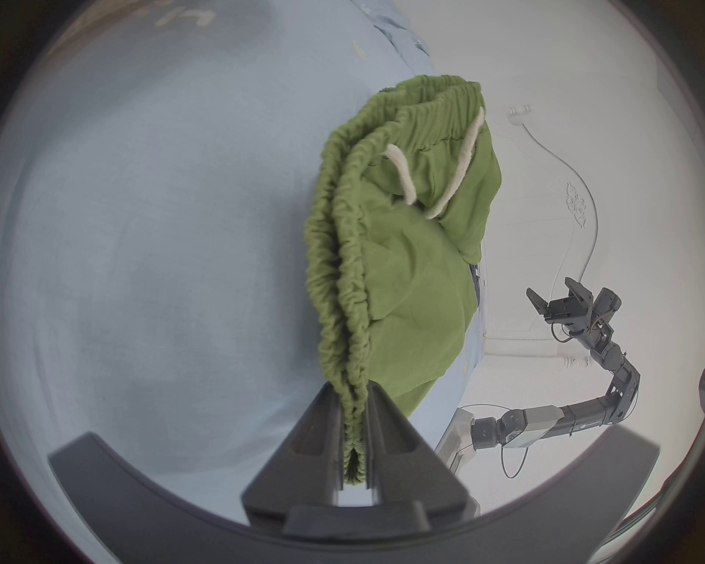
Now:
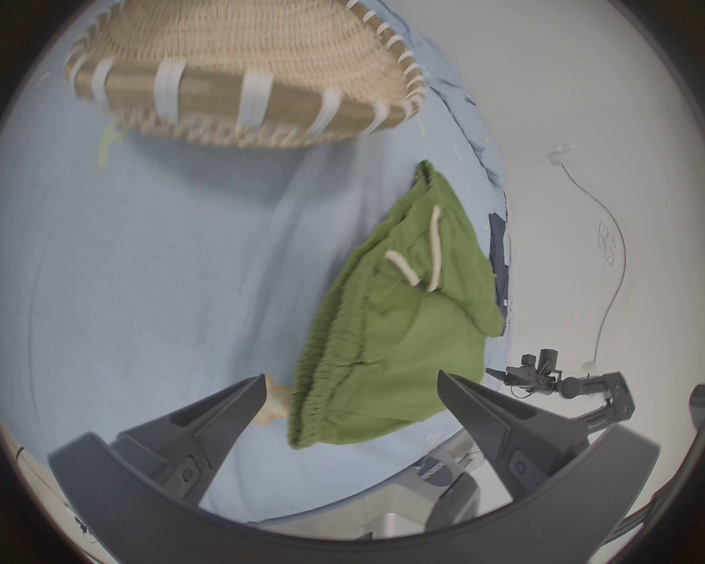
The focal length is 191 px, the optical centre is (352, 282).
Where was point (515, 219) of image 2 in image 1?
hidden
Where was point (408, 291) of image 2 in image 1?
moved
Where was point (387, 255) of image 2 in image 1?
moved
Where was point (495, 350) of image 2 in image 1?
[471, 328]
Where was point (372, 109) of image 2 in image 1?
moved
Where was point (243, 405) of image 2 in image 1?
on the gripper
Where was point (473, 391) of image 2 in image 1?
on the gripper
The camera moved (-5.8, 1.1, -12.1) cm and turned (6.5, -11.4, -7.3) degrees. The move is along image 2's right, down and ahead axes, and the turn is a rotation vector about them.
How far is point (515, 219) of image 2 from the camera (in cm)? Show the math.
Match in image 1: hidden, so can't triangulate
Depth by eye ≈ 87.3 cm
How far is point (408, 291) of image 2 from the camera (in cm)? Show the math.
Match in image 1: it moved, so can't triangulate
Depth by eye ≈ 17.6 cm
